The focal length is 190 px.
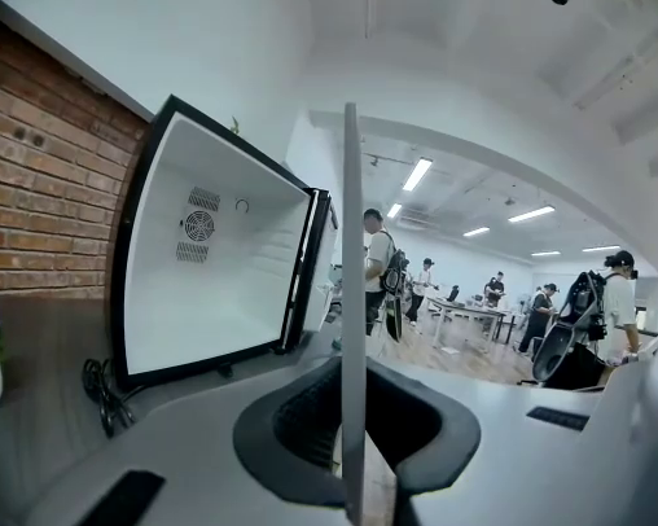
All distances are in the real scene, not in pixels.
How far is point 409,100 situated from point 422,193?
10.248 ft

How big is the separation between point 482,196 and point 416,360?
3.350m

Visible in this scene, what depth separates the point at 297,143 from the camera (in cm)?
125.1

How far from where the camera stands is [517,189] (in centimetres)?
245.0

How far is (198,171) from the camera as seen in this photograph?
406 millimetres

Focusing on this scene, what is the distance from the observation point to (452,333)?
135.81 inches

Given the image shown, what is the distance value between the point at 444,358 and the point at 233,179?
10.050ft

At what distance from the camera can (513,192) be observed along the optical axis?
256.7cm

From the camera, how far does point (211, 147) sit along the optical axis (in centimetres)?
30.1

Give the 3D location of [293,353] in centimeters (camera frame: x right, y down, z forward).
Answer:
(-10.9, 26.9, 55.2)

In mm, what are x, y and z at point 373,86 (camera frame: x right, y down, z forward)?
(316, -1365, 1168)

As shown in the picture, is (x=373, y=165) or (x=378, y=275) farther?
(x=373, y=165)

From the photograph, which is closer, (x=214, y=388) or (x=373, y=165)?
(x=214, y=388)

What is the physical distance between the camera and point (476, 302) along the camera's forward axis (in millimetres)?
3523

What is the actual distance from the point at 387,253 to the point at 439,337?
106.88 inches

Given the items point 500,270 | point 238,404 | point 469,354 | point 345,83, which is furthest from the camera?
point 500,270

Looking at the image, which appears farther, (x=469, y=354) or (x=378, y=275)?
(x=469, y=354)

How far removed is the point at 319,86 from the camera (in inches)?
48.49

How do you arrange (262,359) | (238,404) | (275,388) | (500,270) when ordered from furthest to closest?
1. (500,270)
2. (262,359)
3. (275,388)
4. (238,404)

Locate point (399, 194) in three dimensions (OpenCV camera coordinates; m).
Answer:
(1.629, -1.599, 4.227)

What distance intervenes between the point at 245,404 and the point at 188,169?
0.522 metres

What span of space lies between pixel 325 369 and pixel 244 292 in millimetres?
580

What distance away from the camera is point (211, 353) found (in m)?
0.360
